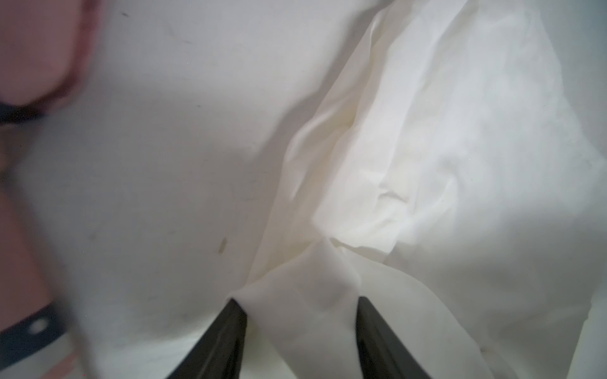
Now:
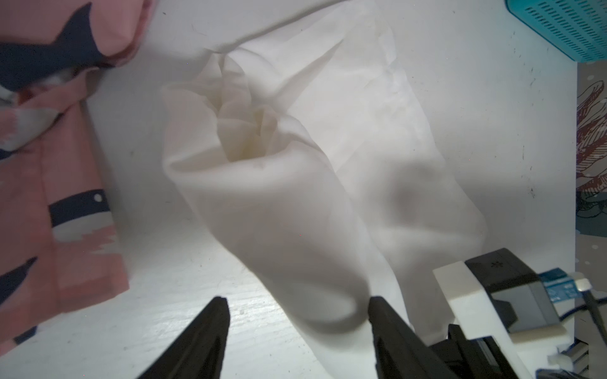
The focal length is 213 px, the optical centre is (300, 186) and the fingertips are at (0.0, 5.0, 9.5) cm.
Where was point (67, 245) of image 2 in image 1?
out of view
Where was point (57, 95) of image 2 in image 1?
out of view
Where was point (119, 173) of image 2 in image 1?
[76, 270]
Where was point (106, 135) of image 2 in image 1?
[50, 218]
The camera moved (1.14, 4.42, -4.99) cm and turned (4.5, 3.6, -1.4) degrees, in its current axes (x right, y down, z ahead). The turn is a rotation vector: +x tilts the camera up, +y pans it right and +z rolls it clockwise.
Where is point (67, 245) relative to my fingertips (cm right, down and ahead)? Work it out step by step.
Match in image 1: out of view, so can't triangulate
Depth ≈ 10.6 cm
Right of the camera = (x - centre x) * depth / focal length = (67 - 300) * 10.6 / 213 = -11.6 cm
Down from the camera = (y - centre y) * depth / focal length = (245 - 186) * 10.6 / 213 = 2.9 cm
Offset = (right, down, depth) - fingertips = (-11.6, 2.9, 10.6) - (0.0, 5.0, 9.5) = (-11.6, -2.1, 1.1) cm
Would the fingertips close on that exact spot? no
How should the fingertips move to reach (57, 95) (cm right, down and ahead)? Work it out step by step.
Match in image 1: out of view, so can't triangulate
Depth ≈ 10.8 cm
Right of the camera ≈ -12.4 cm
Down from the camera ≈ -4.3 cm
Offset = (right, down, depth) - fingertips = (-12.4, -4.3, 10.8) - (0.0, 5.0, 9.5) = (-12.4, -9.3, 1.3) cm
Would the fingertips close on that exact spot? no
